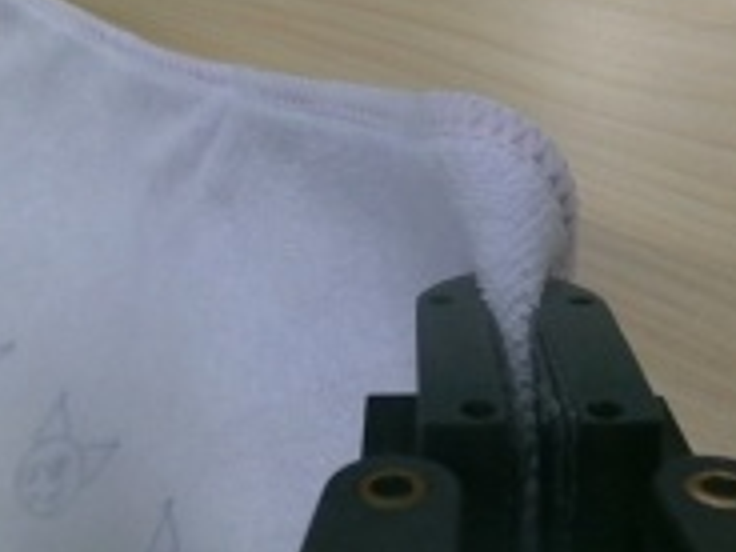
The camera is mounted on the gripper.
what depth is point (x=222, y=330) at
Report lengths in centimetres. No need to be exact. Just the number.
19
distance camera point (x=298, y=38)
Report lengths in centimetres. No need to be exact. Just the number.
33
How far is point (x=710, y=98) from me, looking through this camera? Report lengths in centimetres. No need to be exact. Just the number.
24
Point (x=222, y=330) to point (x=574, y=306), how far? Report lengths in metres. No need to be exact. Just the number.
0.10
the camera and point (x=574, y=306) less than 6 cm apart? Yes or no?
no
